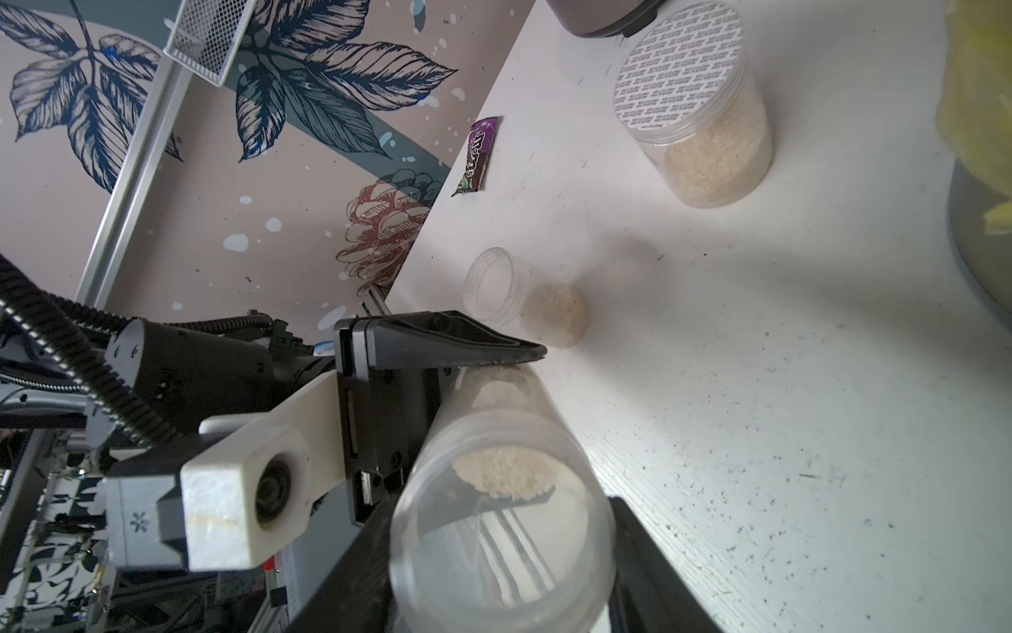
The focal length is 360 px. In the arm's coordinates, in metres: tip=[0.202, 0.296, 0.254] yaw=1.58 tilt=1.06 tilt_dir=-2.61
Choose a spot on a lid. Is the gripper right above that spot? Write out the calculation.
Lid: pixel (676, 69)
Where the gripper would land: (505, 515)
Error right in the image ≈ 0.048 m
Error up in the image ≈ 0.240 m
Image right, in the arm's axes = (cos(yaw), sin(yaw)) = (cos(1.58), sin(1.58)) = (-0.009, 1.000)
Image up, in the arm's axes = (-sin(yaw), cos(yaw)) = (-1.000, -0.009)
Move = error right × image right + error up × image up = 0.048 × (-0.009, 1.000) + 0.240 × (-1.000, -0.009) = (-0.240, 0.046) m
Target = tip + move = (0.202, 0.296) + (-0.240, 0.046) = (-0.038, 0.342) m
Distance to move = √((-0.240)² + 0.046²) = 0.244 m
Lined up (within 0.02 m)? 0.244 ≥ 0.02, so no
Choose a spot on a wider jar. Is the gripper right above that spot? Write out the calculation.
Wider jar: pixel (690, 108)
Where the gripper would land: (505, 515)
Error right in the image ≈ 0.051 m
Error up in the image ≈ 0.207 m
Image right, in the arm's axes = (cos(yaw), sin(yaw)) = (cos(1.58), sin(1.58)) = (-0.009, 1.000)
Image up, in the arm's axes = (-sin(yaw), cos(yaw)) = (-1.000, -0.009)
Move = error right × image right + error up × image up = 0.051 × (-0.009, 1.000) + 0.207 × (-1.000, -0.009) = (-0.207, 0.049) m
Target = tip + move = (0.202, 0.296) + (-0.207, 0.049) = (-0.005, 0.345) m
Distance to move = √((-0.207)² + 0.049²) = 0.213 m
Lined up (within 0.02 m)? 0.213 ≥ 0.02, so no
